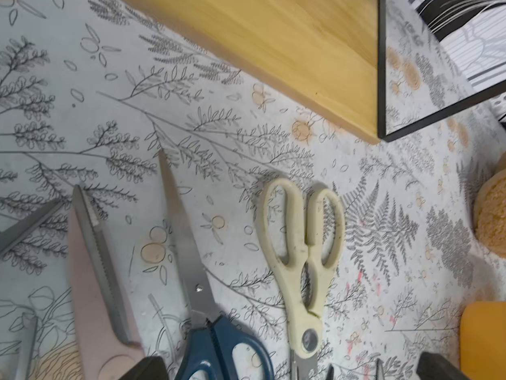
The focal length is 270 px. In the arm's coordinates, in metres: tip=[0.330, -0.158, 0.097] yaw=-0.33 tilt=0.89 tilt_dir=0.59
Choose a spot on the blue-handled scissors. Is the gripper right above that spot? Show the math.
Blue-handled scissors: at (213, 337)
Going straight down, the gripper lands at: (206, 330)
Error right in the picture ≈ 0.006 m
Error up in the picture ≈ -0.004 m
Picture right, in the arm's axes = (cos(yaw), sin(yaw)) = (cos(-0.33), sin(-0.33)) = (0.946, -0.324)
Picture up, in the arm's axes = (-sin(yaw), cos(yaw)) = (0.324, 0.946)
Move = error right × picture right + error up × picture up = 0.006 × (0.946, -0.324) + (-0.004) × (0.324, 0.946) = (0.004, -0.006) m
Target = tip + move = (0.330, -0.158) + (0.004, -0.006) = (0.334, -0.164) m
Length of the move = √(0.004² + (-0.006)²) = 0.007 m
Lined up (within 0.02 m)? 0.007 < 0.02, so yes
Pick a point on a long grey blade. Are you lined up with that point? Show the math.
Long grey blade: at (89, 222)
Going straight down, the gripper lands at: (206, 330)
Error right in the picture ≈ -0.061 m
Error up in the picture ≈ 0.053 m
Picture right, in the arm's axes = (cos(yaw), sin(yaw)) = (cos(-0.33), sin(-0.33)) = (0.946, -0.324)
Picture up, in the arm's axes = (-sin(yaw), cos(yaw)) = (0.324, 0.946)
Move = error right × picture right + error up × picture up = -0.061 × (0.946, -0.324) + 0.053 × (0.324, 0.946) = (-0.041, 0.070) m
Target = tip + move = (0.330, -0.158) + (-0.041, 0.070) = (0.289, -0.088) m
Length of the move = √((-0.041)² + 0.070²) = 0.081 m
Lined up (within 0.02 m)? 0.081 ≥ 0.02, so no
